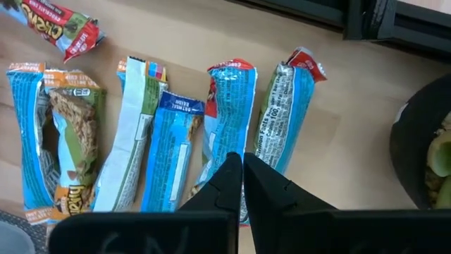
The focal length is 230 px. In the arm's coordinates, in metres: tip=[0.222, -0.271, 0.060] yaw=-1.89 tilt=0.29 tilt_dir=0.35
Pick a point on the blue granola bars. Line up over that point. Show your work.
Blue granola bars: pixel (229, 121)
Spot straight below the gripper: (252, 142)
Gap right in the picture ≈ -0.015 m
Gap up in the picture ≈ 0.016 m
Picture right, in the arm's axes = (cos(yaw), sin(yaw)) = (cos(-1.89), sin(-1.89)) = (-0.314, -0.949)
Picture up, in the arm's axes = (-sin(yaw), cos(yaw)) = (0.949, -0.314)
Move = gap right × picture right + gap up × picture up = -0.015 × (-0.314, -0.949) + 0.016 × (0.949, -0.314) = (0.020, 0.009) m
Target = tip + move = (0.222, -0.271) + (0.020, 0.009) = (0.242, -0.262) m
Distance to move = √(0.020² + 0.009²) = 0.022 m
Lined up before the move (within 0.02 m)? 0.022 ≥ 0.02, so no
